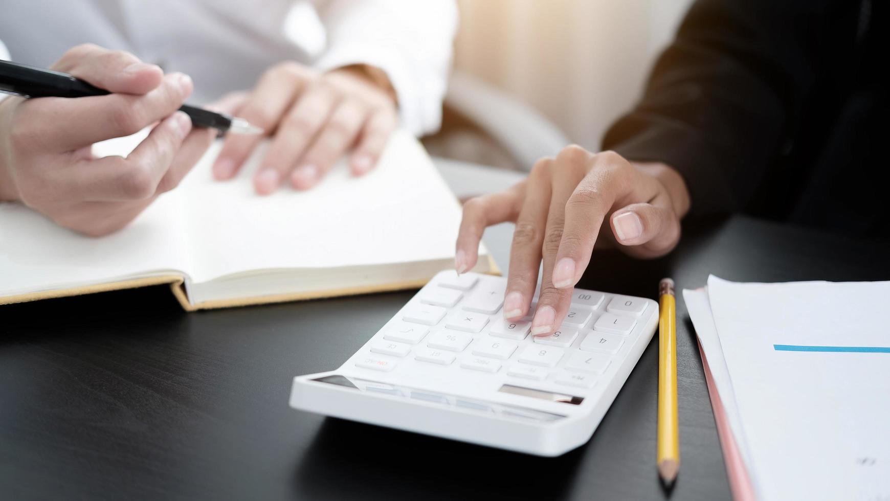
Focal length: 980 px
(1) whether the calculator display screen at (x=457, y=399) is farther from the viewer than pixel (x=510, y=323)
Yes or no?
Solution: no
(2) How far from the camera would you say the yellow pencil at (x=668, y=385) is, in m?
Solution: 0.472 meters
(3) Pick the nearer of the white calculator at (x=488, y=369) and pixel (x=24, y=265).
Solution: the white calculator at (x=488, y=369)
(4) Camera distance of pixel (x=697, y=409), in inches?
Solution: 18.8 inches
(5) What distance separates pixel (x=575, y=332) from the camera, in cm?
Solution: 51.1 centimeters
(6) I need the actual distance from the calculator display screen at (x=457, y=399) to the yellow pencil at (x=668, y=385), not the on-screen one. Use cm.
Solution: 10.5 centimeters
